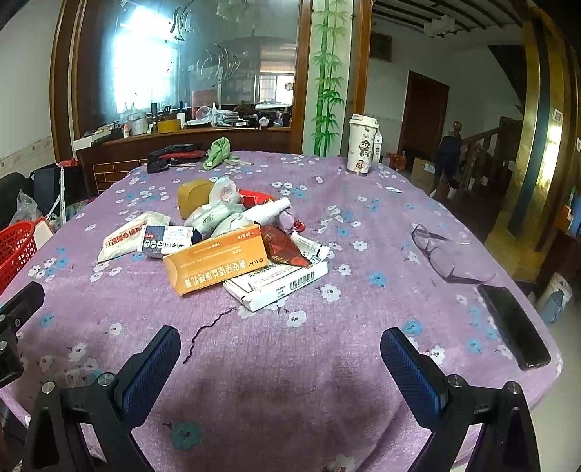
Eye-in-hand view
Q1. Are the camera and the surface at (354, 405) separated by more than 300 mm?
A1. No

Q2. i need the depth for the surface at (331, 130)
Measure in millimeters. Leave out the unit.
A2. 1100

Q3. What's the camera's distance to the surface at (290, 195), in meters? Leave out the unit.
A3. 0.511

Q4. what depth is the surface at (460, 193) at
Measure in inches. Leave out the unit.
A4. 101.3

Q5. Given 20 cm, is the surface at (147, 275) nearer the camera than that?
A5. No

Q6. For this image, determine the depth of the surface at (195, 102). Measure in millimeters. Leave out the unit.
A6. 994

